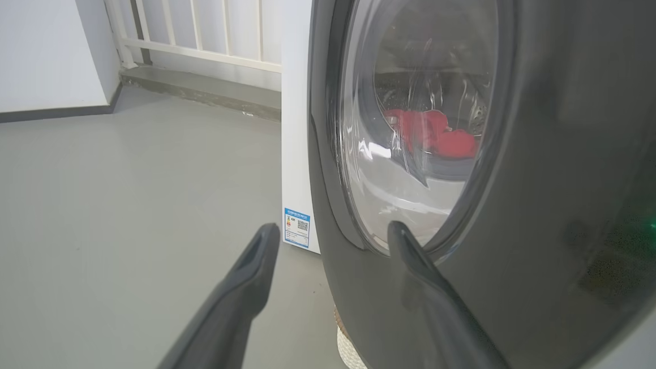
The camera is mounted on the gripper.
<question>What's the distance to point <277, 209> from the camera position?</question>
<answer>That's 779 mm.</answer>
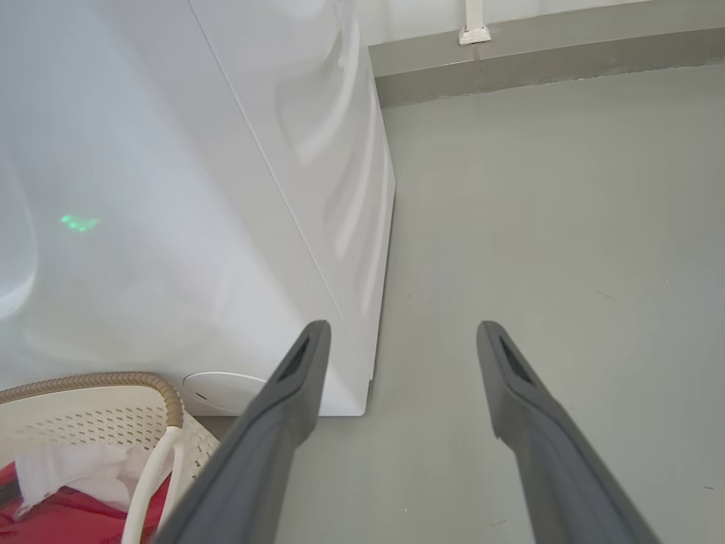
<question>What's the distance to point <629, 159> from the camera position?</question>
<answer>That's 525 mm.</answer>
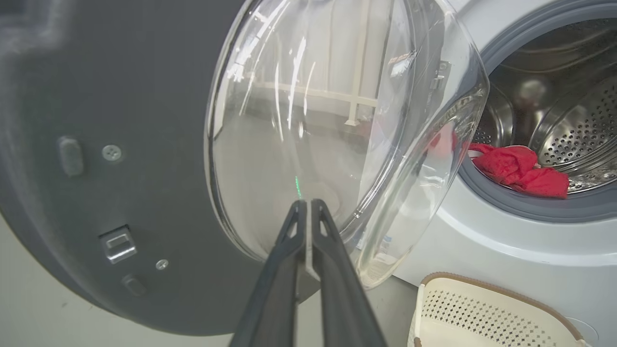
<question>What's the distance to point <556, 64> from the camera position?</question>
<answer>That's 467 mm.</answer>
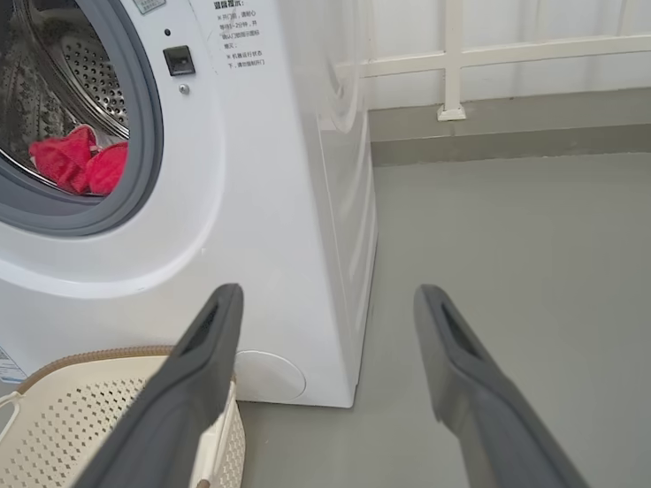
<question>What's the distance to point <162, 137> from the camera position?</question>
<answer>That's 379 mm.</answer>
